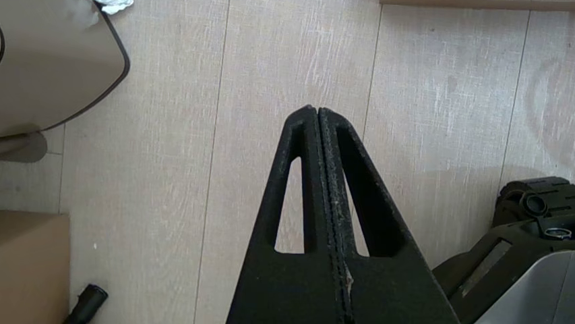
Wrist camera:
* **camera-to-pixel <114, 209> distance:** 624 millimeters.
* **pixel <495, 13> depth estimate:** 604 millimeters.
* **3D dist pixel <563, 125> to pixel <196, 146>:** 524 millimeters.
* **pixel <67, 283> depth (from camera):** 626 millimeters.
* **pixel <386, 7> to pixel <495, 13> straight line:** 153 millimeters.
